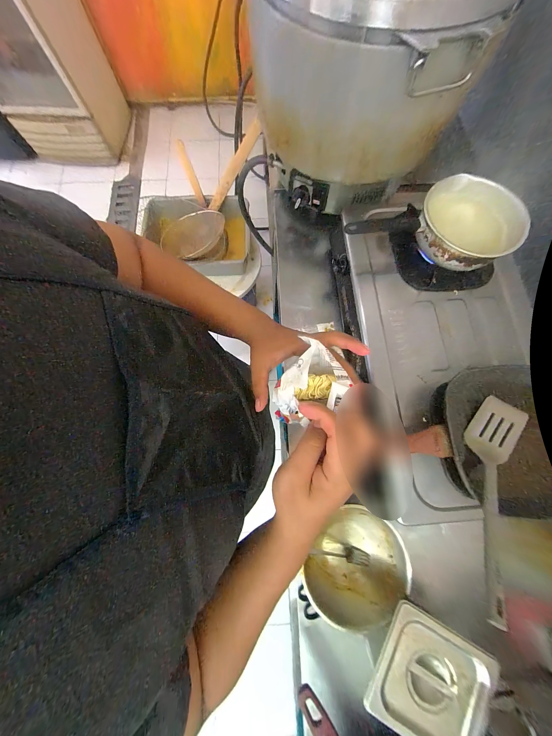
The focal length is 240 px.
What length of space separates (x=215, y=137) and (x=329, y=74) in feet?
7.643

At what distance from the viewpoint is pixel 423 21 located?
31.6 cm

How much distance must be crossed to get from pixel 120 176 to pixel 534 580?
3062mm

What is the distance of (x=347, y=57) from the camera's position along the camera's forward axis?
367mm

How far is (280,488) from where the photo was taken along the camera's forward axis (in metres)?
0.220

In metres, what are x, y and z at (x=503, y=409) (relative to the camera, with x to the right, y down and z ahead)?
(0.395, 0.072, 0.417)

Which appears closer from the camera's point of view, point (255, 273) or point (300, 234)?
point (300, 234)

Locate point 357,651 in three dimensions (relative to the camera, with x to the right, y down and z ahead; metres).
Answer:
(0.152, 0.530, 0.448)

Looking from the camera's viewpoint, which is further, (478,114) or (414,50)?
(478,114)

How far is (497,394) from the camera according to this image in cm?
42.4

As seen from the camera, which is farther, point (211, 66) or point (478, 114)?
point (211, 66)

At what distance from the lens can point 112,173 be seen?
1.936m

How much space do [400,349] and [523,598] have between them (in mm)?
610

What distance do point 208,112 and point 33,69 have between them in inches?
43.31

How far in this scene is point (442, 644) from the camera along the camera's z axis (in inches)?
15.90

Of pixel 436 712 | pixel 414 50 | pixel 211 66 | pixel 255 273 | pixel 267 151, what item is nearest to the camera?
pixel 414 50

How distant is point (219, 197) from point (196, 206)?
110 mm

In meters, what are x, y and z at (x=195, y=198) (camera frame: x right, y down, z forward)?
(-0.364, -0.767, 1.088)

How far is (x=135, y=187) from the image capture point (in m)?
1.958

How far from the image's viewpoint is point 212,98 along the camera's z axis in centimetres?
195.7

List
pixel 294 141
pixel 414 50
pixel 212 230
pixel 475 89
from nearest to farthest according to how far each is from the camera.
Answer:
pixel 414 50 < pixel 294 141 < pixel 475 89 < pixel 212 230

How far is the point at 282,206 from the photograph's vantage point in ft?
2.385

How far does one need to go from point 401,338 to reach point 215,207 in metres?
1.045
